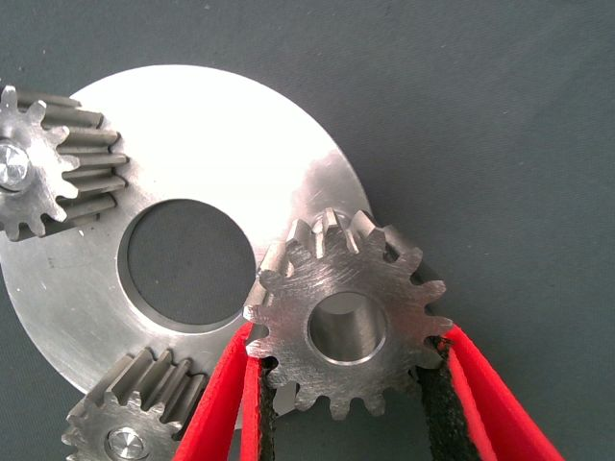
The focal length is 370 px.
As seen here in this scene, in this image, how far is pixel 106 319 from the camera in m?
0.13

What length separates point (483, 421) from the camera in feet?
0.22

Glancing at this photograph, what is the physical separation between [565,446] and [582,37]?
0.512 ft

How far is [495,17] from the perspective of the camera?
11.7 cm

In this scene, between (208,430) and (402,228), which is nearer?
(208,430)

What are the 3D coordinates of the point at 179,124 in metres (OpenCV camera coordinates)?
(-0.042, -0.036, 0.119)

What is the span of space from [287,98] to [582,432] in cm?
17.6

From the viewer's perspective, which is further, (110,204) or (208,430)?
(110,204)

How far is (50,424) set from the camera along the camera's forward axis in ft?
0.50

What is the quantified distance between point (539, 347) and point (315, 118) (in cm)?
12.1

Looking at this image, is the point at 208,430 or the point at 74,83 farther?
the point at 74,83

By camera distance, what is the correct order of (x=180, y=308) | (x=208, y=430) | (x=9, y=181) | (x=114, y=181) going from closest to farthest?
(x=208, y=430)
(x=9, y=181)
(x=114, y=181)
(x=180, y=308)

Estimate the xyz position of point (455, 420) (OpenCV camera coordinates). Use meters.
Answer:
(0.027, 0.034, 0.069)

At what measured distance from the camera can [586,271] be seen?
0.13m

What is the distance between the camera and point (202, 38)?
120 mm

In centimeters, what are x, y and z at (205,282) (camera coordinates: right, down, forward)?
(-3.9, 1.7, 13.7)

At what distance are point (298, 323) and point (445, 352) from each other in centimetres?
3.1

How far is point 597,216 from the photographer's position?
0.13 meters

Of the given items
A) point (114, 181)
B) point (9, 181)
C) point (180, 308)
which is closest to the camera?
point (9, 181)

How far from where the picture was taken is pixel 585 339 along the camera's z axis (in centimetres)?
14.1

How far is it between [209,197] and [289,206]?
2.7 centimetres

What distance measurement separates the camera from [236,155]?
4.74 inches
